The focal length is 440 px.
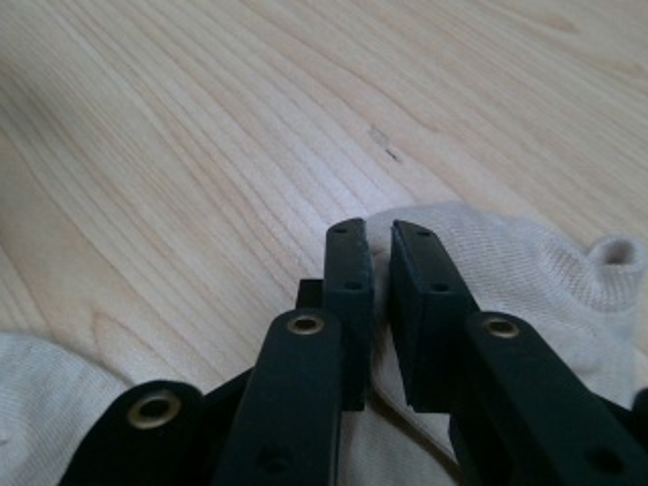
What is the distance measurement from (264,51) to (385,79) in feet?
0.17

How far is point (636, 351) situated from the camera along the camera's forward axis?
0.12m

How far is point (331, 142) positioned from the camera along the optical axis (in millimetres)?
159

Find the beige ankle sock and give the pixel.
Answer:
(529, 274)

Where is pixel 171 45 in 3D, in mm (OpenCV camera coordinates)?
(-62, -80, 180)

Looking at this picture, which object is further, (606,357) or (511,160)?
(511,160)

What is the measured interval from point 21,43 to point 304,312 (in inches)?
7.07

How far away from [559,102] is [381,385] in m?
0.14

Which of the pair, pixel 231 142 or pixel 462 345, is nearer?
pixel 462 345

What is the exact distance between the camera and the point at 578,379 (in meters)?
0.06

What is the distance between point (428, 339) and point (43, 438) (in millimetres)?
99

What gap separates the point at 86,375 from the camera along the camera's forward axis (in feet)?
0.38

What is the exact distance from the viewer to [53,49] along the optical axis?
17.7cm

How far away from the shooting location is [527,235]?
120mm

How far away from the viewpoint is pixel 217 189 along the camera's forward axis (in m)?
0.15

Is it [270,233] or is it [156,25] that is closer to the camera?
[270,233]

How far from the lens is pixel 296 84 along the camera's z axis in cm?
17.2

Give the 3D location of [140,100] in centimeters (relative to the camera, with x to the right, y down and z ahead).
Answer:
(-6.8, -5.3, 16.6)
